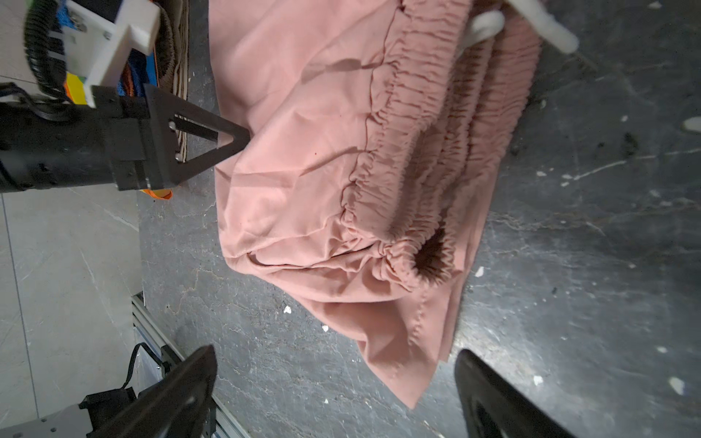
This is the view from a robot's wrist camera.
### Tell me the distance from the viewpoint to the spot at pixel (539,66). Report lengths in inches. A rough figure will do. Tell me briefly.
The spot at pixel (539,66) is at a depth of 5 inches.

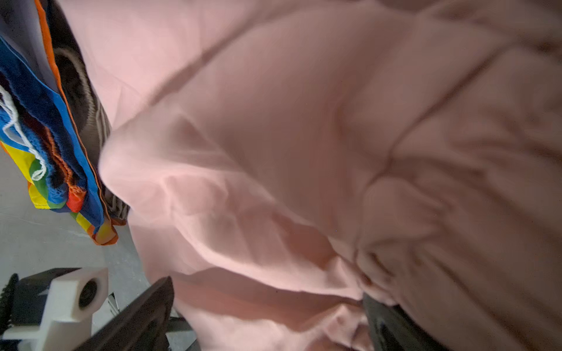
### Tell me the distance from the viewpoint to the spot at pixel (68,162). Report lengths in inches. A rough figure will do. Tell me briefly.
The spot at pixel (68,162) is at a depth of 9 inches.

